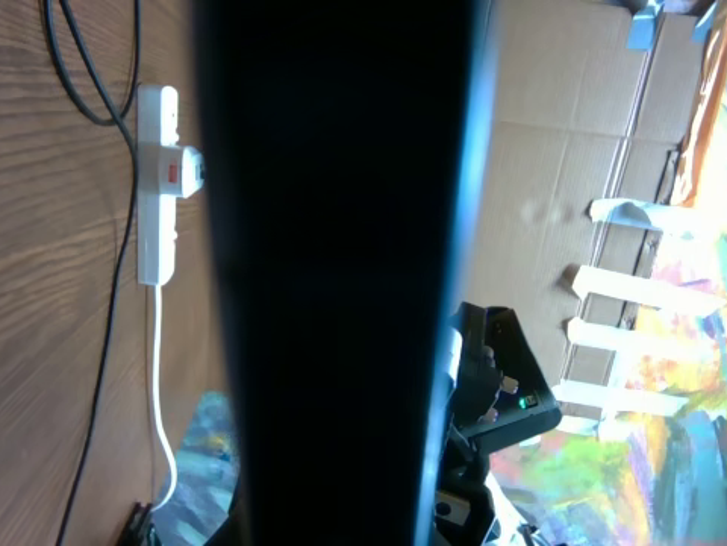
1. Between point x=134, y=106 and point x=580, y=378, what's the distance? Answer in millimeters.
Close to 1029 millimeters.
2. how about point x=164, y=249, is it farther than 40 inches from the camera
No.
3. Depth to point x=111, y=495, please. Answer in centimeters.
The camera is 49.9 centimeters from point x=111, y=495.
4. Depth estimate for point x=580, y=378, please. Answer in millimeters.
1105 millimeters.
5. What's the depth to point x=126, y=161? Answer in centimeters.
Close to 45.0 centimeters.
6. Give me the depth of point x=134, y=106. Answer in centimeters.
I'd say 45.2 centimeters.
